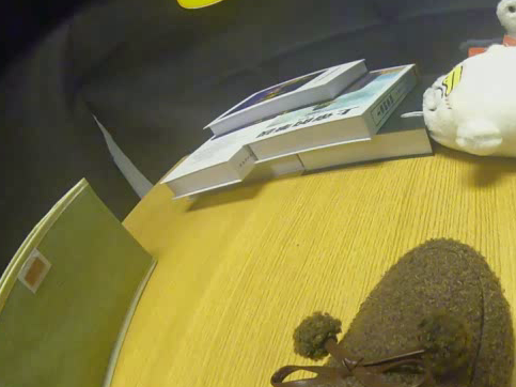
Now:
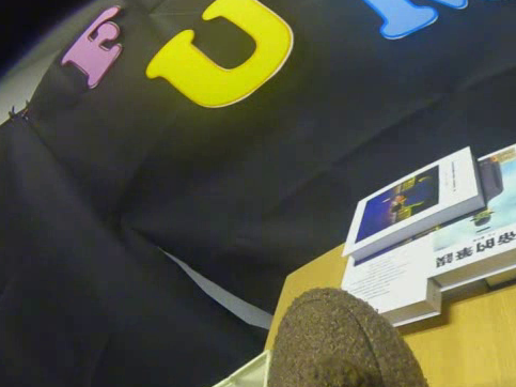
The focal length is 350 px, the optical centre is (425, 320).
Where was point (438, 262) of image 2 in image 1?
[261, 134]
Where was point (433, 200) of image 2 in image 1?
[295, 89]
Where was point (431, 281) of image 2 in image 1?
[245, 148]
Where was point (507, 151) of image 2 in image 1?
[398, 68]
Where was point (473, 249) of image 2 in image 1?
[292, 125]
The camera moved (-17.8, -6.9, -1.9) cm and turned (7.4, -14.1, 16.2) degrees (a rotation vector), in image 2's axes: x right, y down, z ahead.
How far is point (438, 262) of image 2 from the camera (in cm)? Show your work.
Same point in image 1: (261, 134)
Lens distortion: too large to triangulate
Estimated depth ≈ 42.2 cm
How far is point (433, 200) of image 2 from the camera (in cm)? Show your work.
Same point in image 1: (295, 89)
Lens distortion: too large to triangulate
Estimated depth ≈ 46.0 cm
